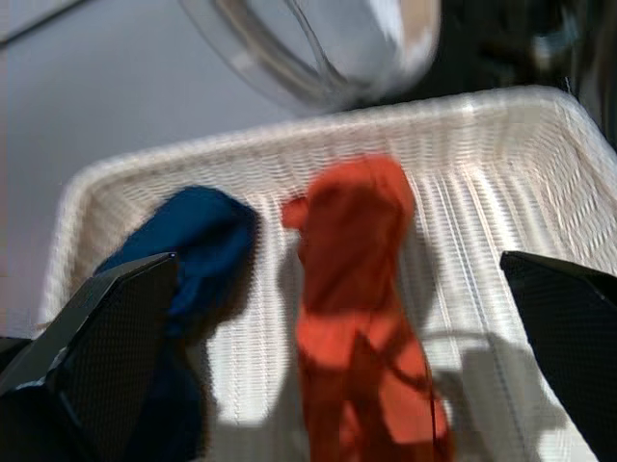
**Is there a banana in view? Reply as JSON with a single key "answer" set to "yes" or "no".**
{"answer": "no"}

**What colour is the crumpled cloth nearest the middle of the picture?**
Orange-red

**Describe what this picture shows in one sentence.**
A dark gripper is held over a pale woven basket with a crumpled orange-red cloth and a dark blue cloth inside.

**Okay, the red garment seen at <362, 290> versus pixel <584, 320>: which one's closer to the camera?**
It looks like pixel <584, 320> is nearer.

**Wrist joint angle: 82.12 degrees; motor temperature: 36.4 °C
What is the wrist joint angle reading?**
82.12 degrees

